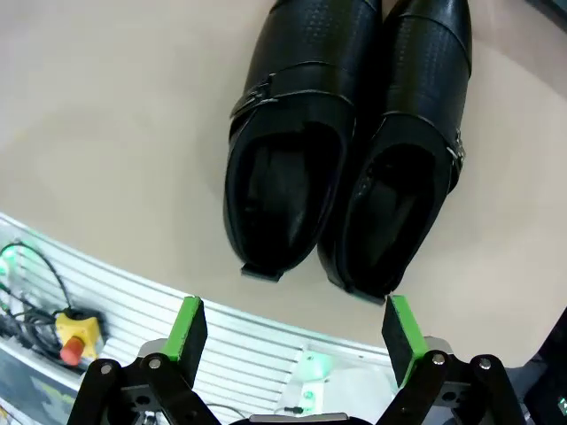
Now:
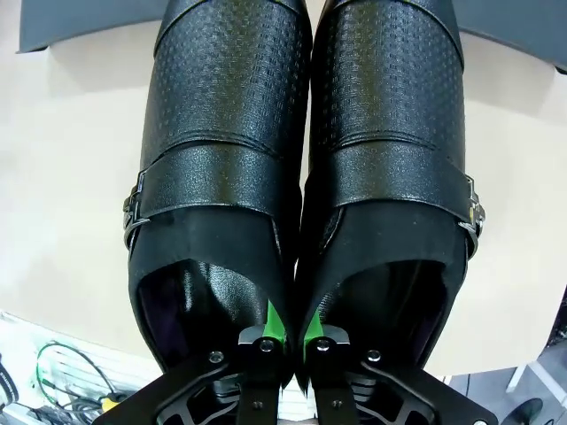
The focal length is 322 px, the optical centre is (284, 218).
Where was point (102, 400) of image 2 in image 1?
[56, 315]
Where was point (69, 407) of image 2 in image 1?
[21, 318]
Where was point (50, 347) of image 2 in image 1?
[14, 247]
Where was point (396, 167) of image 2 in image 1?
moved
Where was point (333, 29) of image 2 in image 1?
moved
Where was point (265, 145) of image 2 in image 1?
moved
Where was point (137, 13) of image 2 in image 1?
out of view
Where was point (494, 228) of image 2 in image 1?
[528, 214]
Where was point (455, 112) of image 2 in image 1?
on the gripper
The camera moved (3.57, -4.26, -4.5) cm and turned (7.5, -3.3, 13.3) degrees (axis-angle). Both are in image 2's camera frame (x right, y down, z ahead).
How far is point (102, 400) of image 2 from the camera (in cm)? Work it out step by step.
Same point in image 1: (56, 315)
Lens distortion: too large to triangulate
Estimated depth ≈ 55.3 cm
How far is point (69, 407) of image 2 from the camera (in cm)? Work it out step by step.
Same point in image 1: (21, 318)
Lens distortion: too large to triangulate
Estimated depth ≈ 52.4 cm
